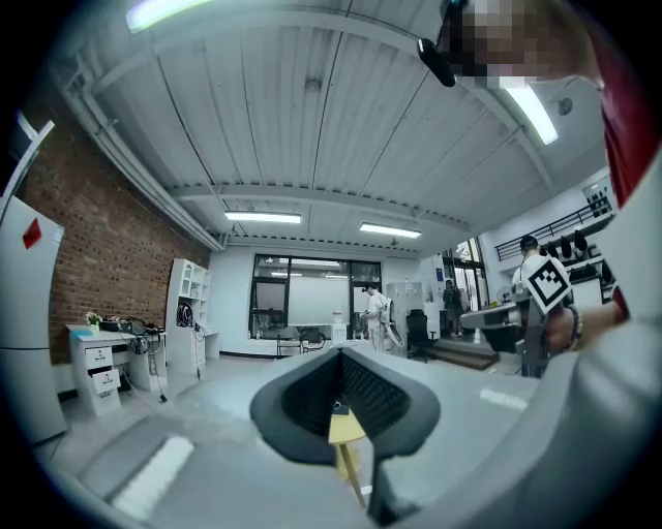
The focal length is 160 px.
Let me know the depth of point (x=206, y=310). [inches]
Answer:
106 in.
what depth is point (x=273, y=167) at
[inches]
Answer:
66 in.
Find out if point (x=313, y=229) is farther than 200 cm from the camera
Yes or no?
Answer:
Yes.
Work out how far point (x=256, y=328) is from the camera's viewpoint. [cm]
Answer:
340 cm.
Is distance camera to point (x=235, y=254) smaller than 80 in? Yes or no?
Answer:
No.
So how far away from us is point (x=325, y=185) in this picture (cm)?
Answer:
204 cm.
